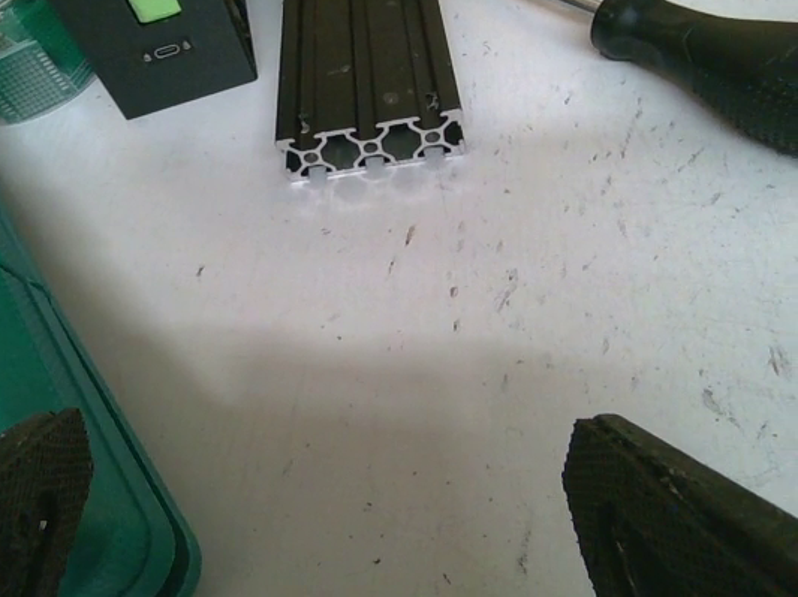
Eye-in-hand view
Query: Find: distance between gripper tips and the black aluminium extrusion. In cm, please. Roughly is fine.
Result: 16 centimeters
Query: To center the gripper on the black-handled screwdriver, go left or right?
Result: right
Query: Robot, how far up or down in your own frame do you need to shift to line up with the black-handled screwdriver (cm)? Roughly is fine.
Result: up: 5 centimeters
